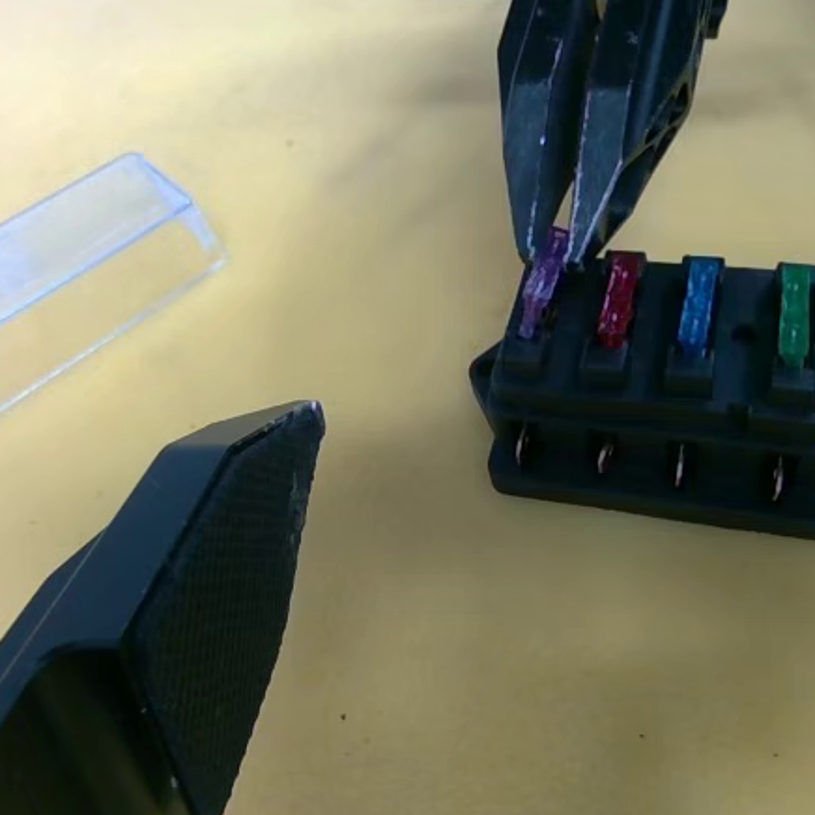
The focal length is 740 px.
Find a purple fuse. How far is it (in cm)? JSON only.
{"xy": [550, 264], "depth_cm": 14.1}
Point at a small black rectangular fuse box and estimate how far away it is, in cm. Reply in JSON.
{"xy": [645, 423], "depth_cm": 13.2}
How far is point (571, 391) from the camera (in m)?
0.13
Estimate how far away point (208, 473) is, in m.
0.07
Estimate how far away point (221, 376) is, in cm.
17.9
